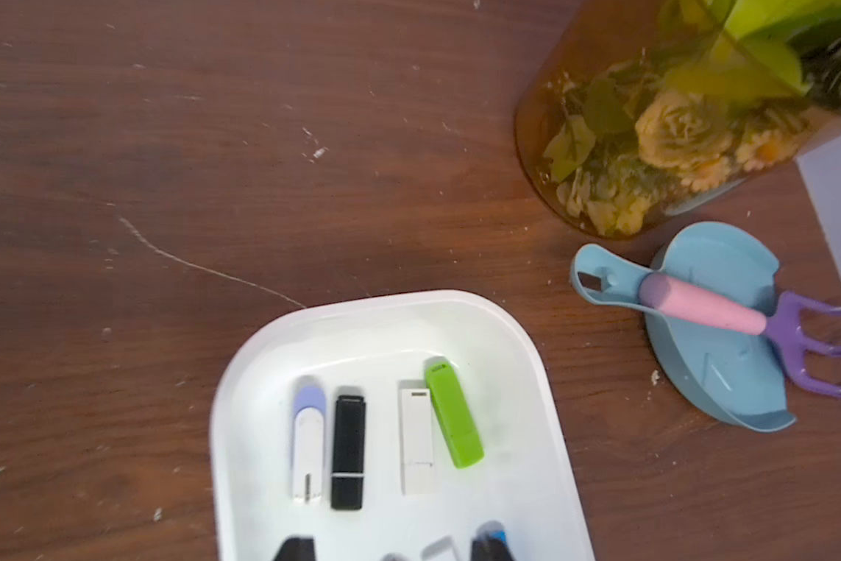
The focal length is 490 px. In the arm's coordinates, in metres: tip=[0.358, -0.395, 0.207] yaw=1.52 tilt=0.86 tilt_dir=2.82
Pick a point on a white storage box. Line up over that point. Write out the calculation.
White storage box: pixel (228, 414)
Spot straight below the gripper: (292, 484)
Gap right in the picture: about -0.035 m
Gap up in the picture: about 0.029 m
Picture right, in the arm's axes = (cos(yaw), sin(yaw)) = (cos(1.52), sin(1.52)) = (0.051, 0.999)
Picture up, in the arm's axes = (-sin(yaw), cos(yaw)) = (-0.999, 0.051)
Move = gap right * picture right + gap up * picture up = -0.035 * (0.051, 0.999) + 0.029 * (-0.999, 0.051) = (-0.031, -0.033) m
Target = tip + move = (0.358, -0.395) + (-0.031, -0.033) = (0.327, -0.428) m
Length of the move = sqrt((-0.031)^2 + (-0.033)^2) = 0.045 m
Lined up before the move (within 0.02 m)? 0.045 >= 0.02, so no
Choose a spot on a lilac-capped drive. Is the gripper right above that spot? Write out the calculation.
Lilac-capped drive: pixel (307, 445)
Spot straight below the gripper: (292, 484)
Gap right in the picture: about 0.007 m
Gap up in the picture: about 0.018 m
Picture right, in the arm's axes = (cos(yaw), sin(yaw)) = (cos(1.52), sin(1.52)) = (0.051, 0.999)
Picture up, in the arm's axes = (-sin(yaw), cos(yaw)) = (-0.999, 0.051)
Move = gap right * picture right + gap up * picture up = 0.007 * (0.051, 0.999) + 0.018 * (-0.999, 0.051) = (-0.018, 0.008) m
Target = tip + move = (0.358, -0.395) + (-0.018, 0.008) = (0.340, -0.387) m
Length of the move = sqrt((-0.018)^2 + 0.008^2) = 0.01970 m
Lined up (within 0.02 m)? 0.01970 < 0.02, so yes
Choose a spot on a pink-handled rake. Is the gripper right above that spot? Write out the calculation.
Pink-handled rake: pixel (705, 307)
Spot straight below the gripper: (292, 484)
Gap right in the picture: about 0.273 m
Gap up in the picture: about 0.103 m
Picture right, in the arm's axes = (cos(yaw), sin(yaw)) = (cos(1.52), sin(1.52)) = (0.051, 0.999)
Picture up, in the arm's axes = (-sin(yaw), cos(yaw)) = (-0.999, 0.051)
Move = gap right * picture right + gap up * picture up = 0.273 * (0.051, 0.999) + 0.103 * (-0.999, 0.051) = (-0.089, 0.278) m
Target = tip + move = (0.358, -0.395) + (-0.089, 0.278) = (0.269, -0.117) m
Length of the move = sqrt((-0.089)^2 + 0.278^2) = 0.292 m
Lined up (within 0.02 m)? 0.292 >= 0.02, so no
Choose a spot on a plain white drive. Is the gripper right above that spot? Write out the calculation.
Plain white drive: pixel (416, 437)
Spot straight below the gripper: (292, 484)
Gap right in the picture: about 0.068 m
Gap up in the picture: about 0.022 m
Picture right, in the arm's axes = (cos(yaw), sin(yaw)) = (cos(1.52), sin(1.52)) = (0.051, 0.999)
Picture up, in the arm's axes = (-sin(yaw), cos(yaw)) = (-0.999, 0.051)
Move = gap right * picture right + gap up * picture up = 0.068 * (0.051, 0.999) + 0.022 * (-0.999, 0.051) = (-0.019, 0.069) m
Target = tip + move = (0.358, -0.395) + (-0.019, 0.069) = (0.339, -0.326) m
Length of the move = sqrt((-0.019)^2 + 0.069^2) = 0.072 m
Lined up (within 0.02 m)? 0.072 >= 0.02, so no
